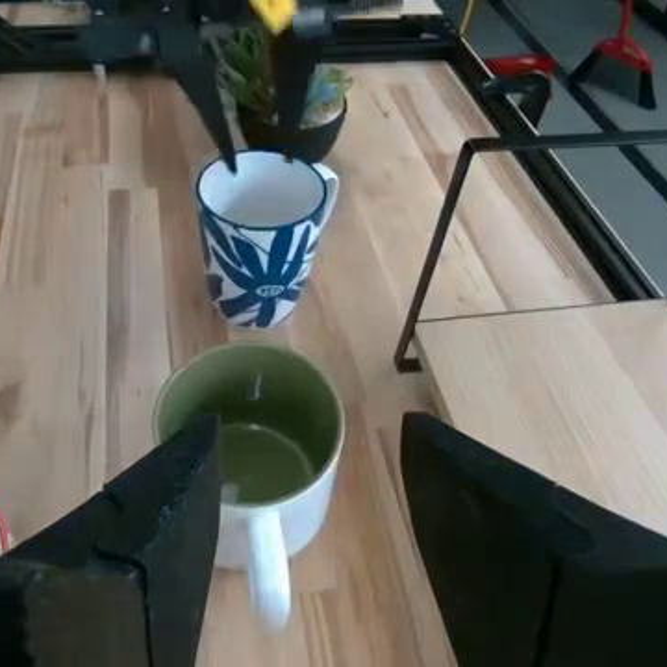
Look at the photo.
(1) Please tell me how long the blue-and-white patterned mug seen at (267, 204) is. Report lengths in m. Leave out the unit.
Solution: 0.122
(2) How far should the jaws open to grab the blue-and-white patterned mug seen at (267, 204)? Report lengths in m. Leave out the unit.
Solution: 0.074
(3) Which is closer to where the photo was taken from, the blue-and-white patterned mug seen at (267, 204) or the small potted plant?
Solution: blue-and-white patterned mug
